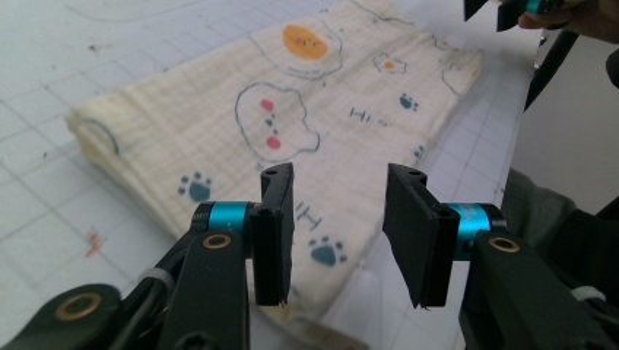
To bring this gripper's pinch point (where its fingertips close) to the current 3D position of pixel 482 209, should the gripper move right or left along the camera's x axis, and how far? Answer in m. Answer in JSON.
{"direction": "right", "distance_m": 0.035}

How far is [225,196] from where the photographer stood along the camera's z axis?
150 millimetres

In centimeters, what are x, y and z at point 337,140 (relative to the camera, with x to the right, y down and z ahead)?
(1.7, -2.1, 19.7)

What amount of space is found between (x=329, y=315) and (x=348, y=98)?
15.0cm

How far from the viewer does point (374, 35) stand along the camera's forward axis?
0.291 metres

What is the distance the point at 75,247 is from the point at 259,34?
0.571 feet

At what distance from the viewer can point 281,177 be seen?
0.313 ft

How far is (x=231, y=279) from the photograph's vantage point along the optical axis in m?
0.056

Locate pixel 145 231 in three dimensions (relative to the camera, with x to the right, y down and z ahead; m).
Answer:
(-0.069, 0.024, 0.133)

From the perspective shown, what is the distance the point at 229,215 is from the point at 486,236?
0.060 metres

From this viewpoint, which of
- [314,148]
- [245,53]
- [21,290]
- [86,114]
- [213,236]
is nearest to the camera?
[213,236]

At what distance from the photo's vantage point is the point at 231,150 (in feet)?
0.551

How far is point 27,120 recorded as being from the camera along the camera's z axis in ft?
0.500

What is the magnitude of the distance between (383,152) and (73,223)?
162 mm

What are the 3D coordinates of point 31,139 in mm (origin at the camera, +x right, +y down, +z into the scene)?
(-130, -17, 147)

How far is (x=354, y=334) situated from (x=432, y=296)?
6.4 centimetres

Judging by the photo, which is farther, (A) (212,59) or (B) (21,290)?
(A) (212,59)

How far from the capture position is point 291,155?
179 millimetres

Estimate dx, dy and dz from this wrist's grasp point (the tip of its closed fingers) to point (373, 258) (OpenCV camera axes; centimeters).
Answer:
(2.1, 3.3, 3.8)

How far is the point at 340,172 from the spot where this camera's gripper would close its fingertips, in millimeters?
68

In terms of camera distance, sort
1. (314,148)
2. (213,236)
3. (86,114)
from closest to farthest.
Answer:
(213,236)
(86,114)
(314,148)

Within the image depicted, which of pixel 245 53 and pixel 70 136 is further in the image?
pixel 245 53

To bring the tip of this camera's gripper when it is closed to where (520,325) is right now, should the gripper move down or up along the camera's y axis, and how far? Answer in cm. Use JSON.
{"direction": "down", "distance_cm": 1.7}

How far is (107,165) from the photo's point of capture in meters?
0.137

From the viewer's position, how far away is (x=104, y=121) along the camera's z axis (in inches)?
5.63

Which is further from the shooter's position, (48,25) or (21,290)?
(48,25)

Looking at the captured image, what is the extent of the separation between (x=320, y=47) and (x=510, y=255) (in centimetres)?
22.2
